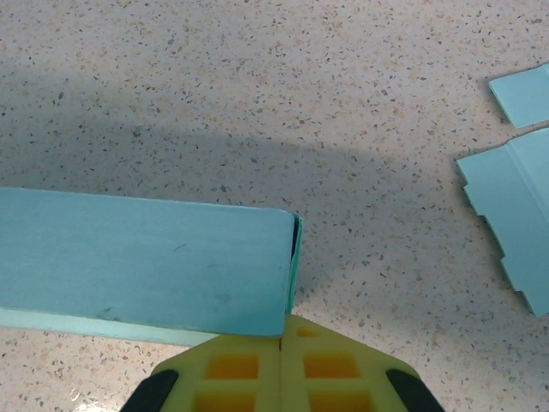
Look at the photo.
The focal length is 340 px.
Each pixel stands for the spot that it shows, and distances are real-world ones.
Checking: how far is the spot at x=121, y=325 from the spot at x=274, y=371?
4.1 centimeters
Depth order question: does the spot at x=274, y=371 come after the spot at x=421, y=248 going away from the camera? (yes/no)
No
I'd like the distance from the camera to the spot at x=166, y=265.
8.6 centimeters
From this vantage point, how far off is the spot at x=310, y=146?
21.6 centimeters
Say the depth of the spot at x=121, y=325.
8.1 centimeters
